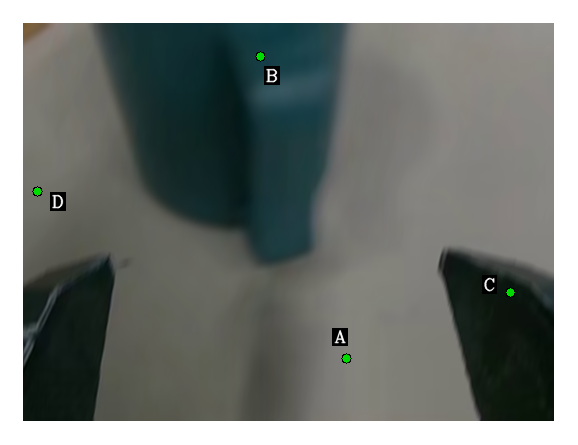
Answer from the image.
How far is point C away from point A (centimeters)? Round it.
8 centimetres.
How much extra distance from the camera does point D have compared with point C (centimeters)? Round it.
11 centimetres.
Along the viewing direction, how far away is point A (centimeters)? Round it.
15 centimetres.
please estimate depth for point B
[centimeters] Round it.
12 centimetres.
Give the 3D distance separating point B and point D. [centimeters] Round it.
11 centimetres.
